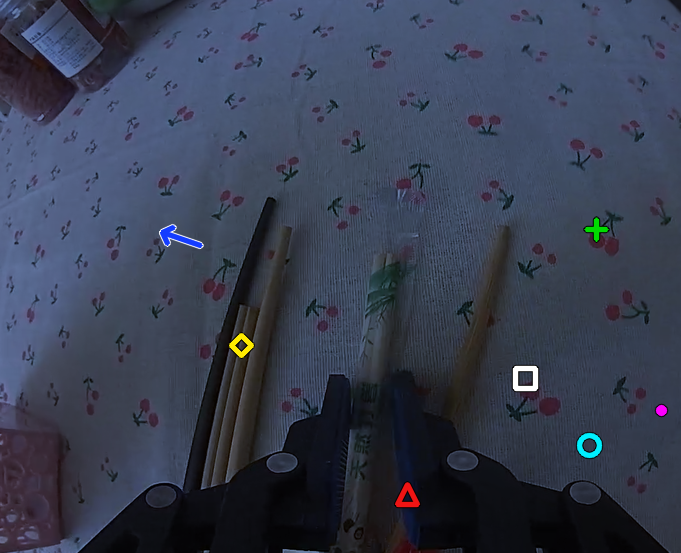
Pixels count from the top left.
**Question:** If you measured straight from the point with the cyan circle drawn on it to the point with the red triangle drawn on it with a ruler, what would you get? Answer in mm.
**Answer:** 71

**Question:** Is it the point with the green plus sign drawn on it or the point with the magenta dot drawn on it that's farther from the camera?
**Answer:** point with the green plus sign drawn on it

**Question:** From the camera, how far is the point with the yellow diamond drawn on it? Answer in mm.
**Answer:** 140

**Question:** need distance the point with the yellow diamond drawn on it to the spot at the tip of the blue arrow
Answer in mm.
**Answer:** 74

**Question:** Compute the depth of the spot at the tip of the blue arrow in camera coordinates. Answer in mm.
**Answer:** 174

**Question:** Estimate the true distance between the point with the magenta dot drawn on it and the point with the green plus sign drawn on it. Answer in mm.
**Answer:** 69

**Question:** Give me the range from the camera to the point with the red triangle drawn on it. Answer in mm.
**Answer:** 74

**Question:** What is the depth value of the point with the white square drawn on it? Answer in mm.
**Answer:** 114

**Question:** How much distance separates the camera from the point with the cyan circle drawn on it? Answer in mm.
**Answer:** 101

